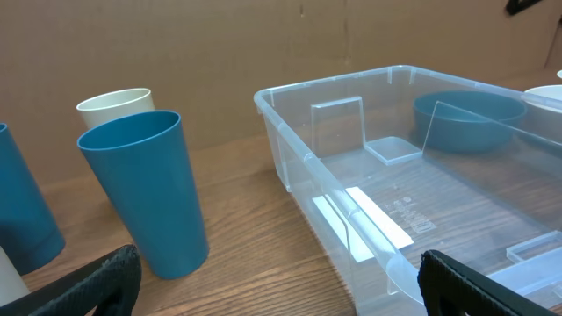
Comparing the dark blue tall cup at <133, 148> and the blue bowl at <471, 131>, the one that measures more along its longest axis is the dark blue tall cup.
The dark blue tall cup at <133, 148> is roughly 0.077m across.
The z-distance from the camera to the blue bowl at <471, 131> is 0.366m.
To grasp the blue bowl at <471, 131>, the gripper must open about 0.081m.
